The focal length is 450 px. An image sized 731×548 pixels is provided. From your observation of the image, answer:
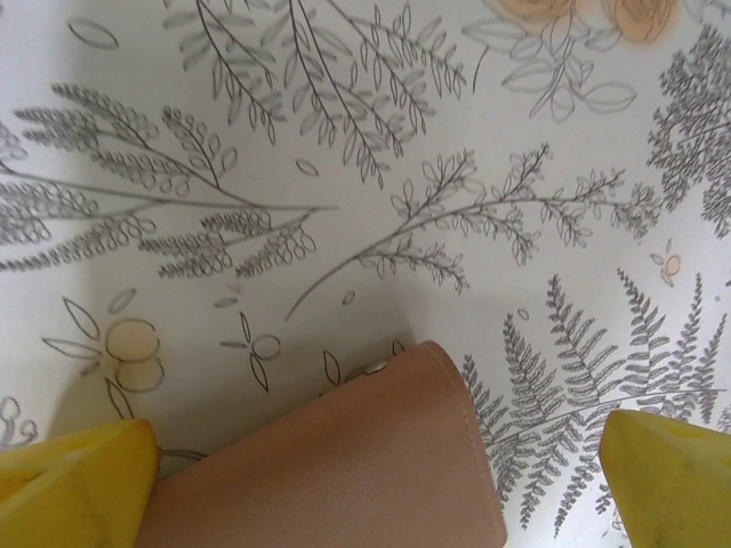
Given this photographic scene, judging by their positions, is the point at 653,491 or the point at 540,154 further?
the point at 540,154

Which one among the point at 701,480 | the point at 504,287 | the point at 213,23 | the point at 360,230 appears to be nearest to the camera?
the point at 701,480

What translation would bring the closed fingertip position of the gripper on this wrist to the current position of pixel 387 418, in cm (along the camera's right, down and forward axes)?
(0.2, -0.1, 1.0)

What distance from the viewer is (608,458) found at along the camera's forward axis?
0.092m

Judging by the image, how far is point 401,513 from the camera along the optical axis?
10.6 cm

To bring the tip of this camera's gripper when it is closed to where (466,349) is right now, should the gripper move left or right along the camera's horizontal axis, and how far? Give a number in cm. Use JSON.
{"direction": "right", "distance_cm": 2.7}

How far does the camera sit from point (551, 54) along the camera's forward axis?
4.81 inches

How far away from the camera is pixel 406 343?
12.4cm

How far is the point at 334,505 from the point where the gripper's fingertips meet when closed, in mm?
21

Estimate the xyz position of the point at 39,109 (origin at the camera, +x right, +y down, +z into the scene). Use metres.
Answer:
(-0.062, -0.031, 0.083)

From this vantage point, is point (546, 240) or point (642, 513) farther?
point (546, 240)

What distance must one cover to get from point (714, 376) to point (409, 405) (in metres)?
0.158

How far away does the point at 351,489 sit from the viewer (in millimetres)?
101

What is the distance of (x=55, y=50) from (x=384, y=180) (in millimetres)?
71

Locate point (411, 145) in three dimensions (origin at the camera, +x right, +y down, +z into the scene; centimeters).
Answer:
(1.1, -3.3, 11.2)

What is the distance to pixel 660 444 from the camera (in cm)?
7.5

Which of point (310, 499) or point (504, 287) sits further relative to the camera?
point (504, 287)

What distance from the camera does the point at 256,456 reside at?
10.0 cm

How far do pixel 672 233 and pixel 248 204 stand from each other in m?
0.146

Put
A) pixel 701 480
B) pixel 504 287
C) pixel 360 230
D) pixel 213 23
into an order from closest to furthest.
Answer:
pixel 701 480
pixel 213 23
pixel 360 230
pixel 504 287

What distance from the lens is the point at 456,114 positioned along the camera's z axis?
0.378ft

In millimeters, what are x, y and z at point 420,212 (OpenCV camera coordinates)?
(14, -16, 117)

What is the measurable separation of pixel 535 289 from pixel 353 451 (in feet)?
0.246

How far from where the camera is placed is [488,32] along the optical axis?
0.114 m

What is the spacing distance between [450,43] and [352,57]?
2.7cm

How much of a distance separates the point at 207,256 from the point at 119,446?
41mm

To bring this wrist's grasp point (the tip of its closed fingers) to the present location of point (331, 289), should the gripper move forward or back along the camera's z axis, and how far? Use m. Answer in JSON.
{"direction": "forward", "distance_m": 0.018}
